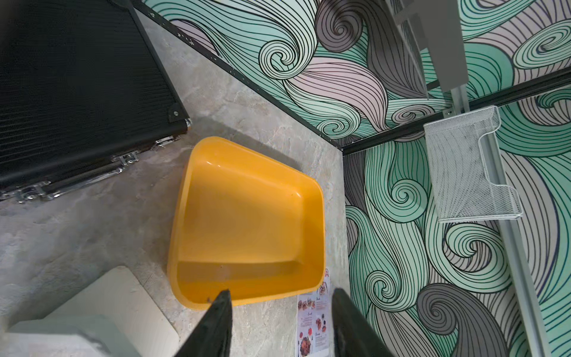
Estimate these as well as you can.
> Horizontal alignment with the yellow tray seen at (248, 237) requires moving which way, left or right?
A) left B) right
A)
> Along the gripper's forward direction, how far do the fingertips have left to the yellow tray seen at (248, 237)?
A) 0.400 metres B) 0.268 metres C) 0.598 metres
B)
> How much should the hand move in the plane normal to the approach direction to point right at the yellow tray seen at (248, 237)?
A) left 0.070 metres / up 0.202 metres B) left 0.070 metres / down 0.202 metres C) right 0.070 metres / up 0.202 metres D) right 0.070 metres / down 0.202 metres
B)
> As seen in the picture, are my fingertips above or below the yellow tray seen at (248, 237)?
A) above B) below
B)
